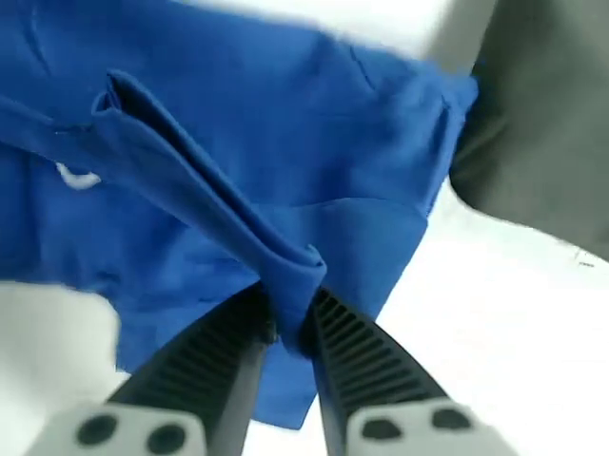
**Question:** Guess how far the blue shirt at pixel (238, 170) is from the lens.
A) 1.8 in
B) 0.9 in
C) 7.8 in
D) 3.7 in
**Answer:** C)

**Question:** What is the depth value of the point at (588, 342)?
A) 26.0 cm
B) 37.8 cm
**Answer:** A)

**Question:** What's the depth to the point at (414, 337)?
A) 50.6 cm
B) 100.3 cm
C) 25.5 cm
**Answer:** C)

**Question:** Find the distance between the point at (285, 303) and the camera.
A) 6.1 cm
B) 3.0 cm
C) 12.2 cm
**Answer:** C)

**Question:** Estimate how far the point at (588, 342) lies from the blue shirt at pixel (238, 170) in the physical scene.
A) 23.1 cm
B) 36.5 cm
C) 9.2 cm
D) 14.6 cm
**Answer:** A)

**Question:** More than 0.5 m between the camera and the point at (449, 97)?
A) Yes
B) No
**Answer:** B)

